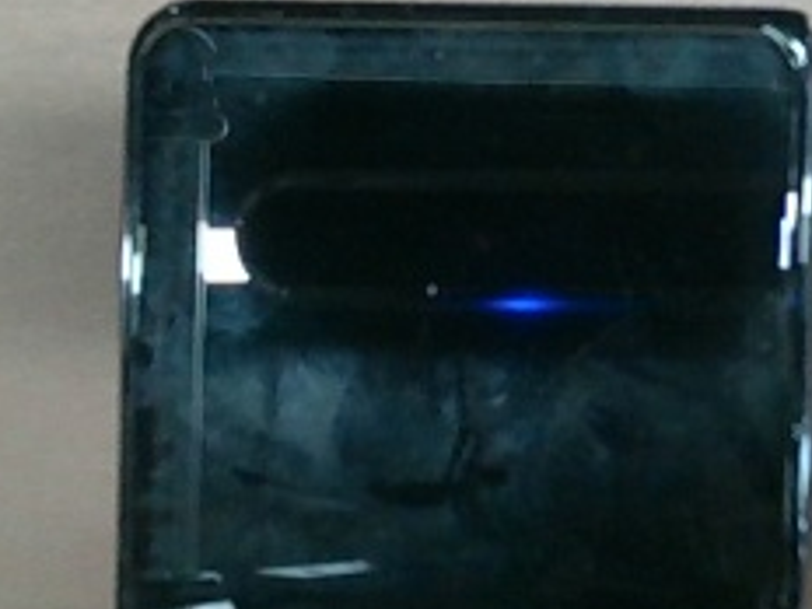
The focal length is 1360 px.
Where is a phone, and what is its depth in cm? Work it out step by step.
Pixel: (467, 267)
Endpoints: (120, 521), (803, 535)
Size in pixels = √((803 - 120)² + (535 - 521)²) = 683 px
True size ≈ 6.5 cm
Depth = focal length · true size / size in pixels = 1360 · 6.5 / 683 = 12.9 cm
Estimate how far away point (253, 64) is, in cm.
12.4
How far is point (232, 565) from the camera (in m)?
0.128
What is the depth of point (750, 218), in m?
0.126
